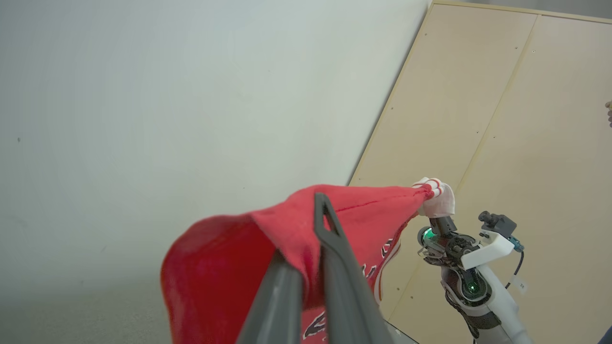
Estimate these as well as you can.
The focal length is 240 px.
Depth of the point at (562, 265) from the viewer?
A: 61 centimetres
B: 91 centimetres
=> A: 61 centimetres
